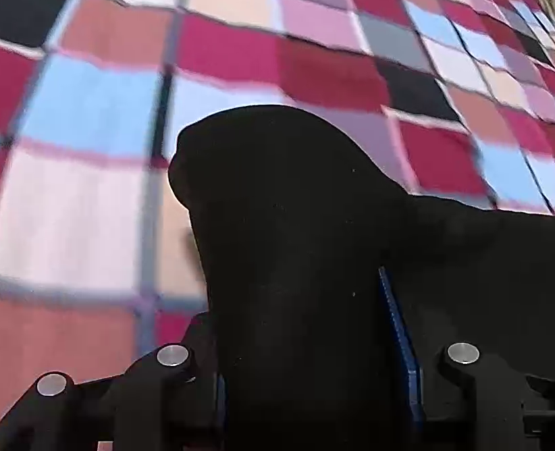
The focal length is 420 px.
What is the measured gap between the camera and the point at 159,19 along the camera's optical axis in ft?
0.734

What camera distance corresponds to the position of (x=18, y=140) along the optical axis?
0.511 feet

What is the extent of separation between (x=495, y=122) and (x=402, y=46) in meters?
0.101

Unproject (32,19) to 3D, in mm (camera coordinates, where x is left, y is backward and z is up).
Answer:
(146, -187, 112)

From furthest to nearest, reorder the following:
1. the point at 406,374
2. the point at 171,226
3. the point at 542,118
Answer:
the point at 542,118 > the point at 171,226 > the point at 406,374

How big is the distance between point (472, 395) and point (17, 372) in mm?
138

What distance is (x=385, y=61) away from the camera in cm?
28.4

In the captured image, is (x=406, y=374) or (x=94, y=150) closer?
(x=406, y=374)

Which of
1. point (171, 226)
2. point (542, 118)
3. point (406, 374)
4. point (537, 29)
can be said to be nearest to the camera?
point (406, 374)

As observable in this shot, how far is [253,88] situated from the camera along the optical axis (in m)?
0.223

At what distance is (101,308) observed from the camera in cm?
14.2

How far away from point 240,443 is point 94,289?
8.6 cm

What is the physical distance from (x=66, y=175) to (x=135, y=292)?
0.191 feet

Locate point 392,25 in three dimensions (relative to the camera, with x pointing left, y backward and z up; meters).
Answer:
(-0.099, -0.321, 0.173)

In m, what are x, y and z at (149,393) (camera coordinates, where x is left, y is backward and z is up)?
(0.025, -0.074, -0.033)

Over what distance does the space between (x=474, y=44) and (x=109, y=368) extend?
17.03 inches

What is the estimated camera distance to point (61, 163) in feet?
0.526

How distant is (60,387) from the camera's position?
73 millimetres

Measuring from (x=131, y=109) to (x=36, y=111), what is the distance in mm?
48

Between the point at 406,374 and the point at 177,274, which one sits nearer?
the point at 406,374

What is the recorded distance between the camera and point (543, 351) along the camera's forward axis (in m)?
0.133

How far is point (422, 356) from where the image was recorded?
0.271ft

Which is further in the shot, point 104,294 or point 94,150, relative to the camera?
point 94,150
